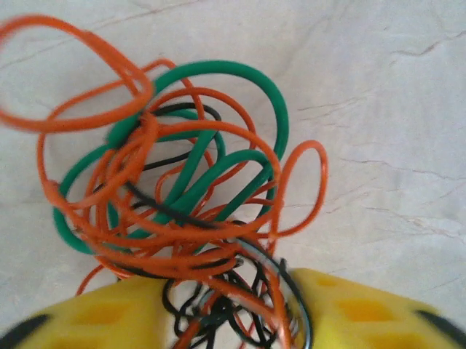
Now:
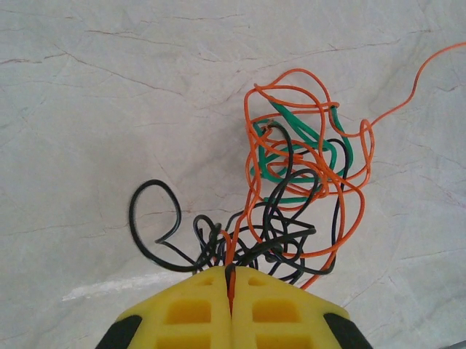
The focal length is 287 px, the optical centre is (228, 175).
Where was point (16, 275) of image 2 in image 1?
out of view
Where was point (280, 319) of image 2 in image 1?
on the gripper
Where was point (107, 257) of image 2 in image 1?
out of view
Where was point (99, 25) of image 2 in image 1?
out of view
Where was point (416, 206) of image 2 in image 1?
[358, 255]
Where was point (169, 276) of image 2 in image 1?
out of view
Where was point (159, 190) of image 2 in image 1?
out of view
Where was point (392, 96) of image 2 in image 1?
[303, 86]
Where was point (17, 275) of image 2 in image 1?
out of view
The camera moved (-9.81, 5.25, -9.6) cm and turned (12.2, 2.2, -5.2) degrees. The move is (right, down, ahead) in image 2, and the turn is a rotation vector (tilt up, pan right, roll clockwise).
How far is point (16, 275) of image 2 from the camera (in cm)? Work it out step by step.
Same point in image 1: out of view, so can't triangulate
Estimated depth ≈ 13.9 cm
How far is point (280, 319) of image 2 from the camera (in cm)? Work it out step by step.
Same point in image 1: it moves with the camera, so can't triangulate
Estimated depth ≈ 7.3 cm
